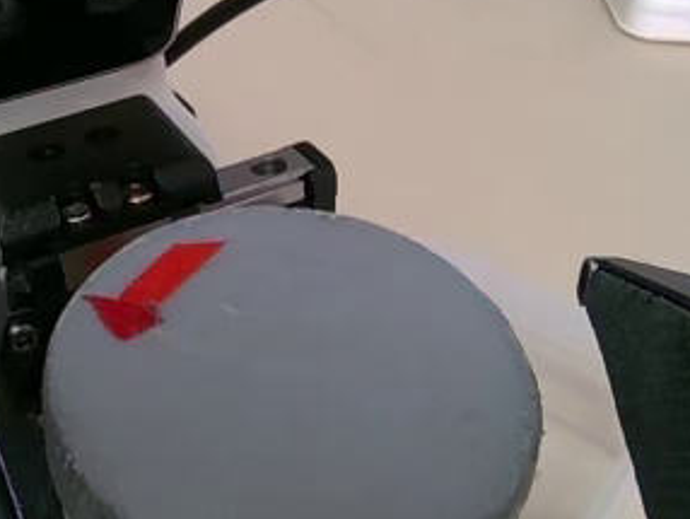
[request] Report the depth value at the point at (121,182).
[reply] ~15.1 centimeters
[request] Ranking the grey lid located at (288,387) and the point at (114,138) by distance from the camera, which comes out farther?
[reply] the point at (114,138)
